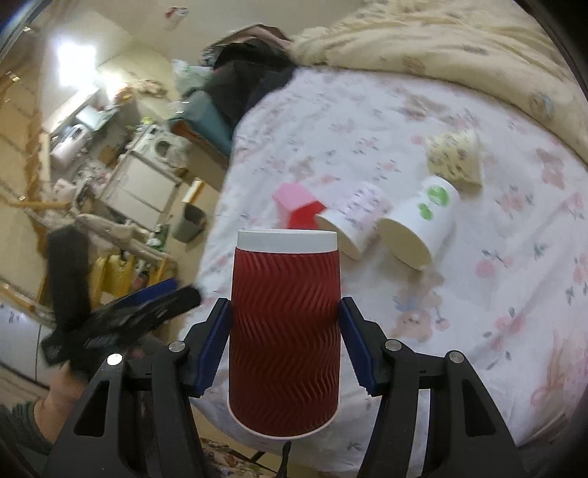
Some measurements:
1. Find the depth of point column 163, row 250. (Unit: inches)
77
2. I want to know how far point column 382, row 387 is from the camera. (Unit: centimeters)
6
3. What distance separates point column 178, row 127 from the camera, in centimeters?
52
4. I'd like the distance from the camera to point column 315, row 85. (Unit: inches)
21
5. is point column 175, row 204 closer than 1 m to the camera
no
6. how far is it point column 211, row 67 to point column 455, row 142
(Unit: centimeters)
123
